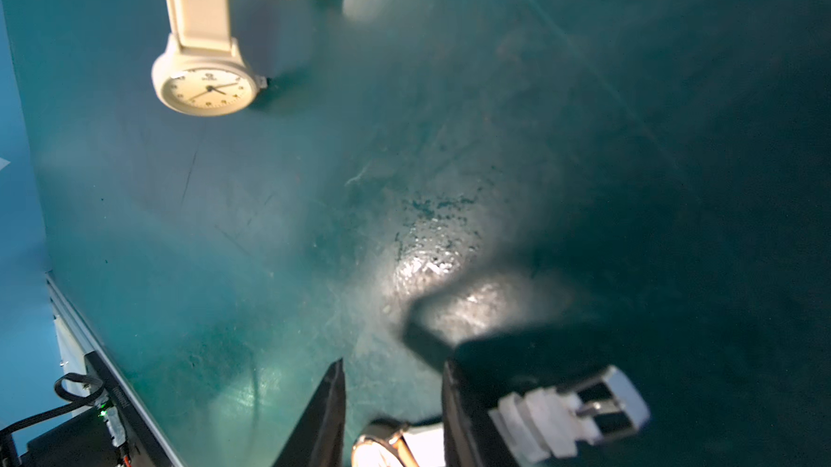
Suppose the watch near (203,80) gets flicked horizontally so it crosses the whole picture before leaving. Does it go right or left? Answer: right
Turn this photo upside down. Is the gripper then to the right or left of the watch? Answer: left
